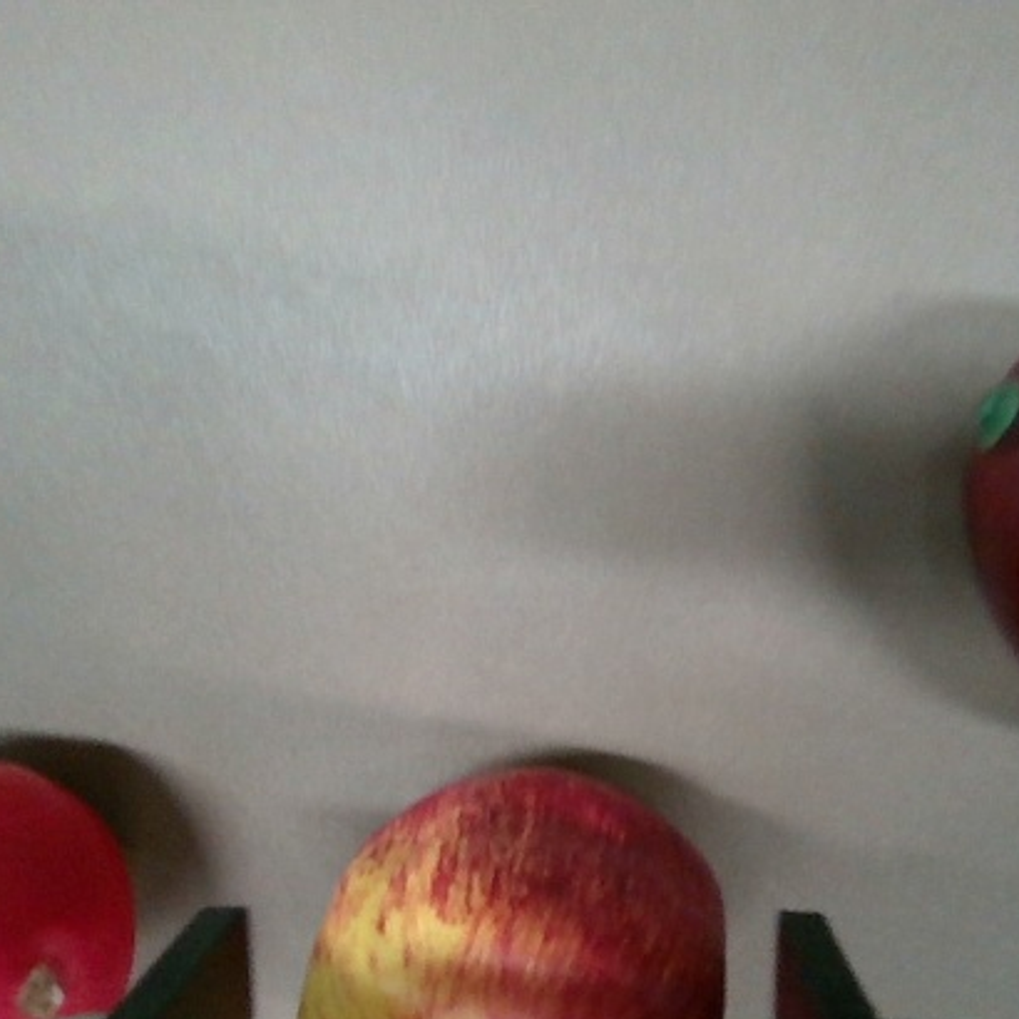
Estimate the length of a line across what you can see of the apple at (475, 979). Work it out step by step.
Actual size: about 5.7 cm
Edges: (306, 979), (721, 979)
Apparent size = 721 - 306 = 415 px
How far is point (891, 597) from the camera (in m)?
0.17
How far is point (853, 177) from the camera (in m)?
0.15
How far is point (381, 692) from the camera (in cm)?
18.6
